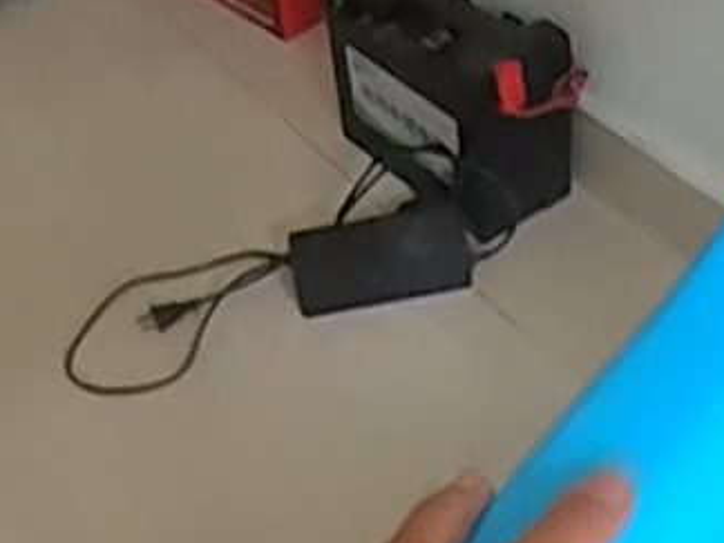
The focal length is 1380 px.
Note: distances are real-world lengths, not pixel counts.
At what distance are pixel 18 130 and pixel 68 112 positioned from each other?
61 millimetres

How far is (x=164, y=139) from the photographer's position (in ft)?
5.173

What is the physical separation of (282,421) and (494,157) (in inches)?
12.47

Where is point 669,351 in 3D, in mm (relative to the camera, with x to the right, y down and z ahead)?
(94, 25, 417)

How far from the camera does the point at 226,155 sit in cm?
159.5

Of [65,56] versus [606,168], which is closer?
[606,168]

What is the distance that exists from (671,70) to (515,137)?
0.157 metres

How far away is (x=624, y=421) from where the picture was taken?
39.8 cm

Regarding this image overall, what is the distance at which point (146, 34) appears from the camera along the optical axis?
1.609 m

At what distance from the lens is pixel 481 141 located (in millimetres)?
1279

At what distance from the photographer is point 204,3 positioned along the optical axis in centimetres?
163.3

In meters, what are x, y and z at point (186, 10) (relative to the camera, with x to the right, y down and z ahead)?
(-0.207, -0.308, 1.629)

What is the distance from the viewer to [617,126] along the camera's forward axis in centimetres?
129.4

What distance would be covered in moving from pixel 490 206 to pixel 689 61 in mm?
230

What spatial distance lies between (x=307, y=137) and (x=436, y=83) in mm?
370

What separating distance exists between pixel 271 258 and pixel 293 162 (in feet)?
1.143

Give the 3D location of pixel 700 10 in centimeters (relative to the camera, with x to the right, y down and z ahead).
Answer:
(31.0, -24.0, 125.2)

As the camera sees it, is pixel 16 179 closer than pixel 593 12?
No

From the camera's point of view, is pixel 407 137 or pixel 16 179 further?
pixel 16 179

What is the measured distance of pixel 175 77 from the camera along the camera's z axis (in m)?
1.618

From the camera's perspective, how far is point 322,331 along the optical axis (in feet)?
4.142
